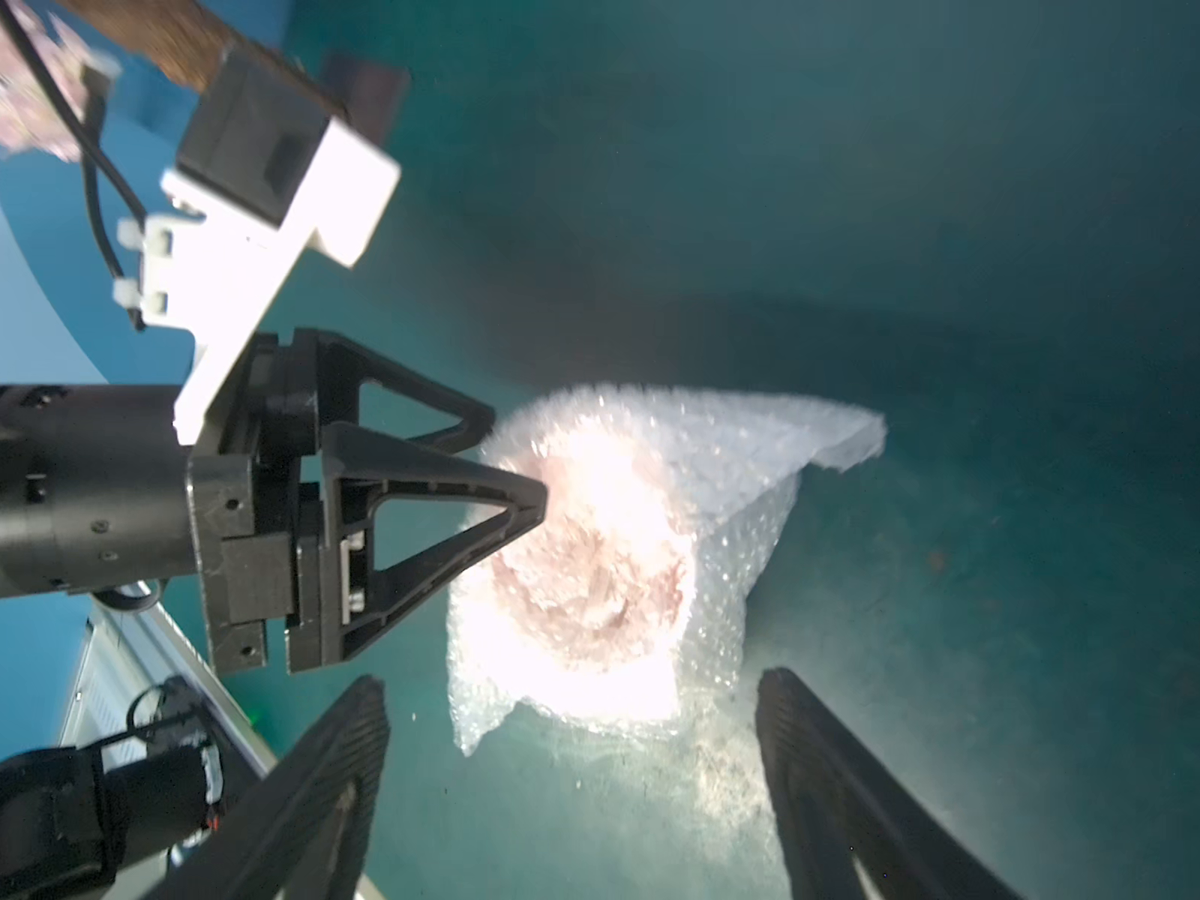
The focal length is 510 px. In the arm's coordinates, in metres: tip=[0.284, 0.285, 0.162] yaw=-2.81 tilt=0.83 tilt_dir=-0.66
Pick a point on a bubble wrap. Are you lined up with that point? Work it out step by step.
Bubble wrap: at (596, 620)
Where the gripper would land if it went straight down: (676, 662)
Offset right in the image ≈ -0.028 m
Offset up in the image ≈ 0.008 m
Image right, in the arm's axes = (cos(yaw), sin(yaw)) = (cos(-2.81), sin(-2.81)) = (-0.946, -0.326)
Image up, in the arm's axes = (-sin(yaw), cos(yaw)) = (0.326, -0.946)
Move = offset right × image right + offset up × image up = -0.028 × (-0.946, -0.326) + 0.008 × (0.326, -0.946) = (0.029, 0.002) m
Goal = tip + move = (0.284, 0.285) + (0.029, 0.002) = (0.313, 0.287) m
Distance to move = √(0.029² + 0.002²) = 0.029 m
Lined up (within 0.02 m)? 0.029 ≥ 0.02, so no
